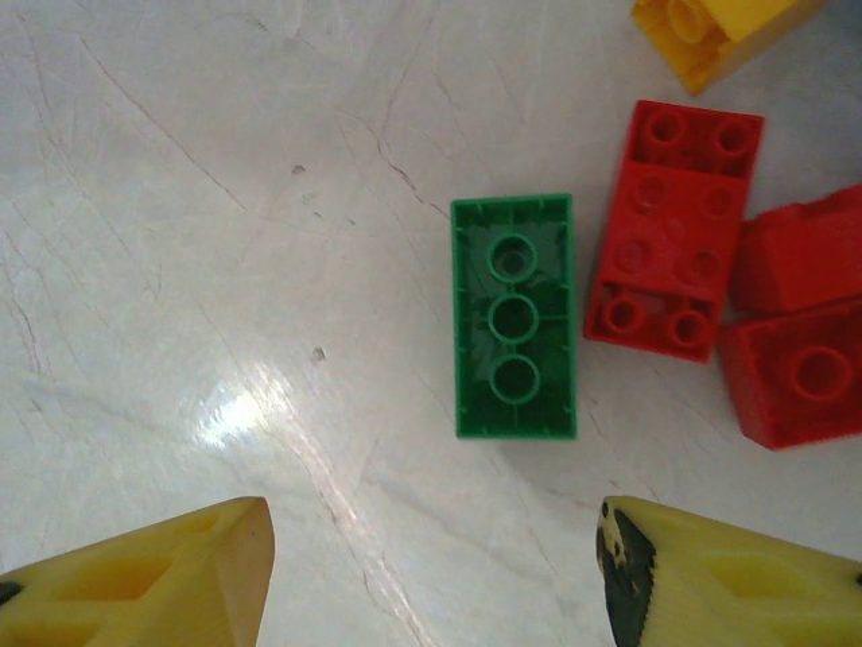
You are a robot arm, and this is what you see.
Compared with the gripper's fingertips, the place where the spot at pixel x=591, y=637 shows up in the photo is lower.
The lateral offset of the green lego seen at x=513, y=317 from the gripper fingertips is 22 mm right.
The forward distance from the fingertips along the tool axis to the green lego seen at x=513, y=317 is 62 mm.
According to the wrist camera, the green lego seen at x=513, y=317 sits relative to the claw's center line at 11 mm up.
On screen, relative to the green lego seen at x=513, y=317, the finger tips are lower.
